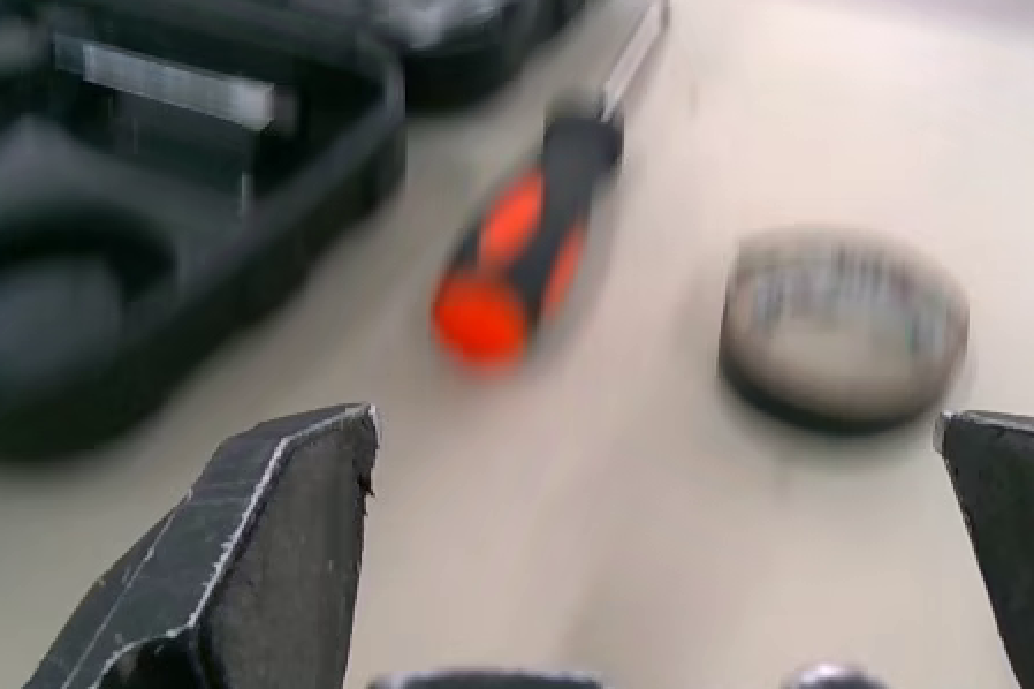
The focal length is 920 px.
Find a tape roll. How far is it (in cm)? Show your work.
Location: (841, 326)
Endpoints: (724, 317), (966, 347)
Size in the image = √((966 - 724)² + (347 - 317)²) = 244 px
Actual size ≈ 4.9 cm
Depth = focal length · actual size / size in the image = 920 · 4.9 / 244 = 18.5 cm
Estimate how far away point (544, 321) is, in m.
0.204
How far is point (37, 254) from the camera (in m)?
0.189
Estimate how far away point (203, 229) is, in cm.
18.4
